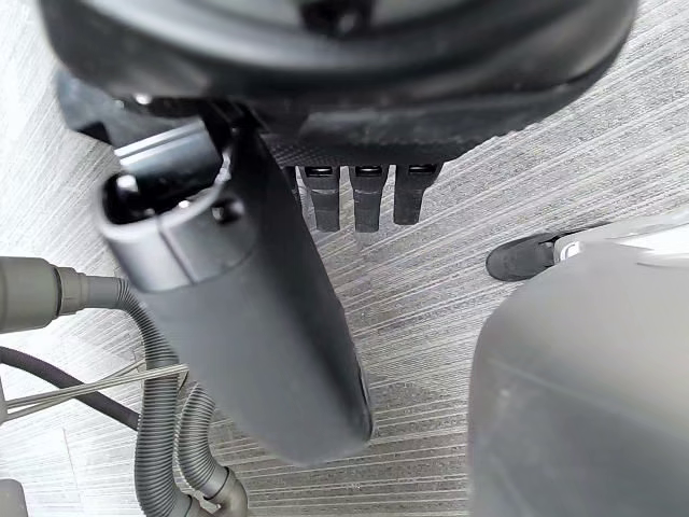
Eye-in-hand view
In camera coordinates, pixel <313, 253> has a depth of 0.068 meters.
As far as I can tell, pixel <169, 54> is 0.038 meters from the camera.
Of pixel <567, 498> and pixel <258, 369>, the shallower in depth is pixel <258, 369>.
The segment joining pixel <169, 54> and pixel <610, 351> has a length of 0.217 meters.
Of the two, pixel <606, 455> and pixel <521, 431>, the farther is pixel <521, 431>.
The estimated distance from pixel <313, 253> to pixel <521, 431> is 0.164 meters.
The depth of pixel <610, 351> is 0.169 meters.
Pixel <258, 369> and pixel <606, 455> are 0.156 meters apart.
